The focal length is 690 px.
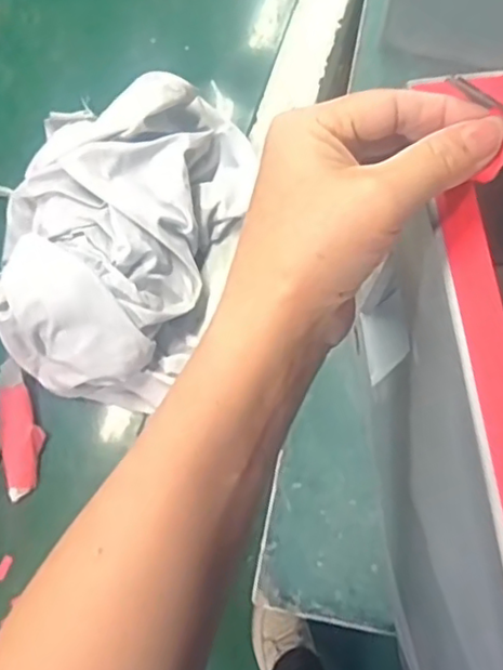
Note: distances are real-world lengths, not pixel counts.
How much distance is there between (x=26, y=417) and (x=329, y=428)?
0.745 ft

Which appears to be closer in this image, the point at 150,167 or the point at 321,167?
the point at 321,167

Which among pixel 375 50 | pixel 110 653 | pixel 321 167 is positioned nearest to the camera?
pixel 321 167

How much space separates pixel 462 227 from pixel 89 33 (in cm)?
50.4

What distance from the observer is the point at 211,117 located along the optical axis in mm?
575

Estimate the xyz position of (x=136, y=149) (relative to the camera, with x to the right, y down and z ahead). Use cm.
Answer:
(-9.0, -14.8, 53.2)

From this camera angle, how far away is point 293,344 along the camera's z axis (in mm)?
219

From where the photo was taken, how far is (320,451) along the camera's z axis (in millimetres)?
544

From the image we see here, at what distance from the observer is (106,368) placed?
503 millimetres

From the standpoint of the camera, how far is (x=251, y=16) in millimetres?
611

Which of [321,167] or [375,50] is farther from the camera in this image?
[375,50]

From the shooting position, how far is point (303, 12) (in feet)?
1.99

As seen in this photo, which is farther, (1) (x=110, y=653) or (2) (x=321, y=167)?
(1) (x=110, y=653)

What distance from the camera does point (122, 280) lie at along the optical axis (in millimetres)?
507

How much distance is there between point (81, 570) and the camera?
23.5cm

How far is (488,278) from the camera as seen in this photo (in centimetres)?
24.2

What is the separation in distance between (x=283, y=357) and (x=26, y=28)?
0.56m

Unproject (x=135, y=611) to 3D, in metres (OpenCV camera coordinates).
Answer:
(-0.034, 0.081, 0.233)

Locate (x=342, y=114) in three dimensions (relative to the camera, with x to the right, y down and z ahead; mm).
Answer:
(31, -74, 220)

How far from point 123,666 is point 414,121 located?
194 mm

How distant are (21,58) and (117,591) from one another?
54.3 cm

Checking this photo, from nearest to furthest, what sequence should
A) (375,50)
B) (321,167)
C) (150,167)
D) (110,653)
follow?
(321,167) → (110,653) → (150,167) → (375,50)

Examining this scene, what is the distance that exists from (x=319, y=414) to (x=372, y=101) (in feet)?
1.16
